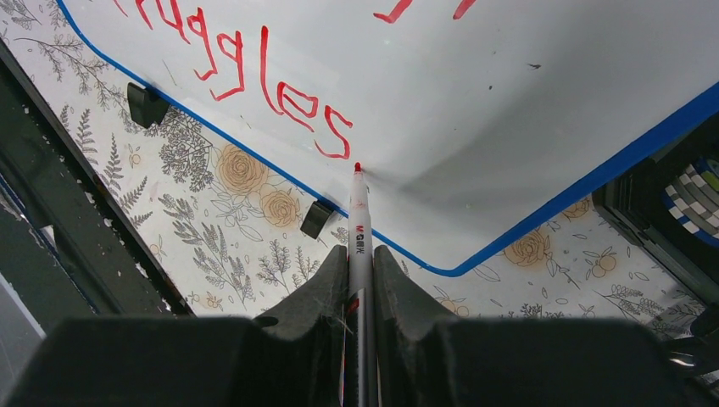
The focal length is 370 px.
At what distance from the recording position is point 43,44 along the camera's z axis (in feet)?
0.94

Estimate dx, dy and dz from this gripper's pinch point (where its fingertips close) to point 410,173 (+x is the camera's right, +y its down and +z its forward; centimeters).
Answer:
(2.3, -3.4, 1.8)

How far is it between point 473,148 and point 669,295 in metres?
0.20

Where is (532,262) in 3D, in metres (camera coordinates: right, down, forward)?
(0.113, 0.036, 0.242)

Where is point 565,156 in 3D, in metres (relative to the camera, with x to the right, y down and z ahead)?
(0.066, -0.017, 0.119)

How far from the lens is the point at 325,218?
0.755ft

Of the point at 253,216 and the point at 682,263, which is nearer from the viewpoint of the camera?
the point at 682,263

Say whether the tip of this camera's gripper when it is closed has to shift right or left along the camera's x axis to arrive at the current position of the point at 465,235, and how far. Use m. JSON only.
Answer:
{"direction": "right", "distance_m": 0.051}

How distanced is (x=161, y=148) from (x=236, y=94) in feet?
0.39

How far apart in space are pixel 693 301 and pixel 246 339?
29.7 cm

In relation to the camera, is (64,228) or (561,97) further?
(64,228)

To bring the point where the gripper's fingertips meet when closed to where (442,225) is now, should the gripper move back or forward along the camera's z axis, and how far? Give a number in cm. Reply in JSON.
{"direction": "forward", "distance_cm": 3.6}

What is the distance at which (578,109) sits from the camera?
105 millimetres

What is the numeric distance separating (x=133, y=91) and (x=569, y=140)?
25.2cm

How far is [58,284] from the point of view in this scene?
0.31 m

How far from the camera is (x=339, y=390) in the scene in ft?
0.31

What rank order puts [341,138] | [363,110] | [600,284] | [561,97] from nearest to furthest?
[561,97]
[363,110]
[341,138]
[600,284]

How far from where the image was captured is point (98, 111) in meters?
0.29

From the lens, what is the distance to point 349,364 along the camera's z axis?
0.10 meters

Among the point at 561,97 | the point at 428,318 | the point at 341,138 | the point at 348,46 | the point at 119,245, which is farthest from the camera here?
the point at 119,245

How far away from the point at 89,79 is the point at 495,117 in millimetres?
313

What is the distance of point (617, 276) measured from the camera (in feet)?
0.77

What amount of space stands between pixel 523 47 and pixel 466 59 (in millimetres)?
17

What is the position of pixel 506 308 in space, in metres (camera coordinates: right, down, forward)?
(0.098, 0.069, 0.249)

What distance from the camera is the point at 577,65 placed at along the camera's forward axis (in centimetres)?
9.7

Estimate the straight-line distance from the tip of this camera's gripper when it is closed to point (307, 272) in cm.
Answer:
13.2

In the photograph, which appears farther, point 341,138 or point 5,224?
point 5,224
